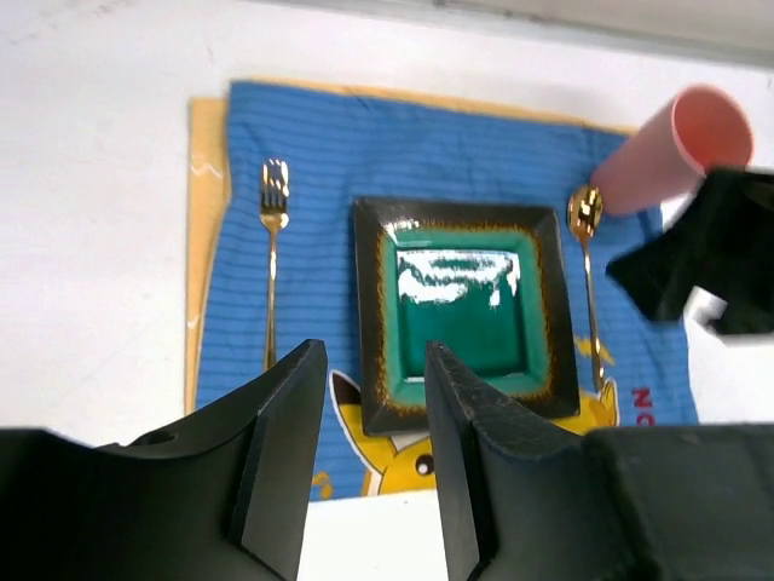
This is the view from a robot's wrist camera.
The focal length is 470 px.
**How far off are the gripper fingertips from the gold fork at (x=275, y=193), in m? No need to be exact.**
0.31 m

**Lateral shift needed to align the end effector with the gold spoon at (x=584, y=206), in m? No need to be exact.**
right: 0.21 m

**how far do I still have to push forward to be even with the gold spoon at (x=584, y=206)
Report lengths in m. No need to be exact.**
0.30 m

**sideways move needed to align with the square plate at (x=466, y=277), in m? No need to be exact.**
right: 0.08 m

